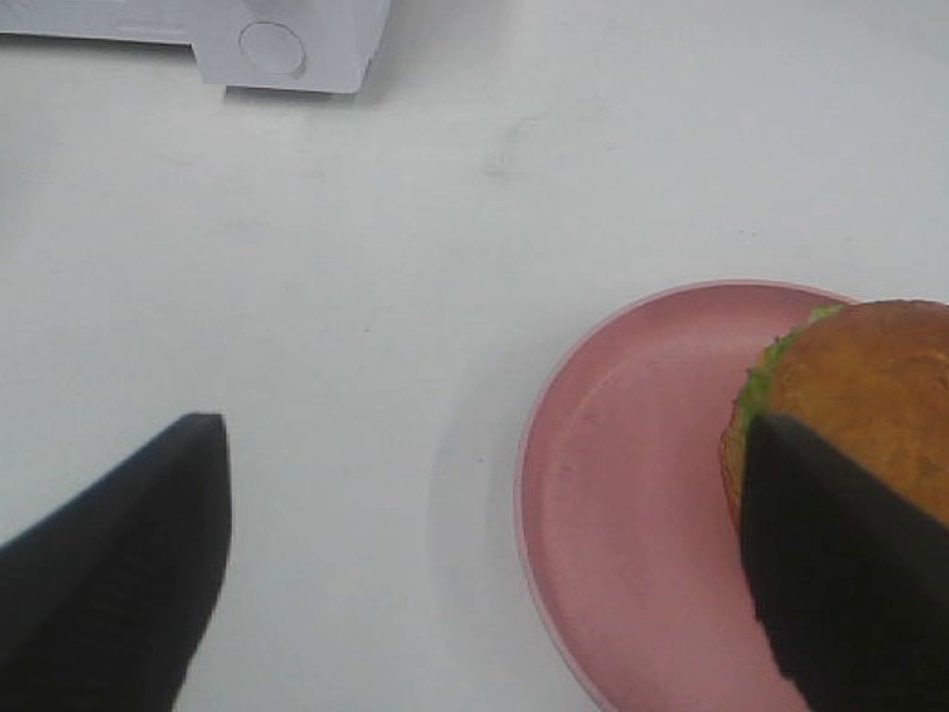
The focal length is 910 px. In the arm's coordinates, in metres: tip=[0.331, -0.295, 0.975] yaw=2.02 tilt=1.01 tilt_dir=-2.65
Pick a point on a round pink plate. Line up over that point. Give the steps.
Round pink plate: at (628, 477)
Spot straight below the gripper: below the picture
Gap right in the picture ≈ 0.050 m
Gap up in the picture ≈ 0.100 m
Picture right, in the arm's axes = (cos(yaw), sin(yaw)) = (cos(2.02), sin(2.02)) = (-0.434, 0.901)
Picture up, in the arm's axes = (-sin(yaw), cos(yaw)) = (-0.901, -0.434)
Move = gap right × picture right + gap up × picture up = 0.050 × (-0.434, 0.901) + 0.100 × (-0.901, -0.434) = (-0.112, 0.002) m
Target = tip + move = (0.331, -0.295) + (-0.112, 0.002) = (0.219, -0.293) m
Distance to move = √((-0.112)² + 0.002²) = 0.112 m
Lined up already (within 0.02 m)? 0.112 ≥ 0.02, so no
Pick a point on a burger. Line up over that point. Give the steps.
Burger: at (909, 402)
Spot straight below the gripper: below the picture
Gap right in the picture ≈ 0.132 m
Gap up in the picture ≈ 0.090 m
Picture right, in the arm's axes = (cos(yaw), sin(yaw)) = (cos(2.02), sin(2.02)) = (-0.434, 0.901)
Picture up, in the arm's axes = (-sin(yaw), cos(yaw)) = (-0.901, -0.434)
Move = gap right × picture right + gap up × picture up = 0.132 × (-0.434, 0.901) + 0.090 × (-0.901, -0.434) = (-0.138, 0.080) m
Target = tip + move = (0.331, -0.295) + (-0.138, 0.080) = (0.193, -0.215) m
Distance to move = √((-0.138)² + 0.080²) = 0.160 m
Lined up already (within 0.02 m)? 0.160 ≥ 0.02, so no
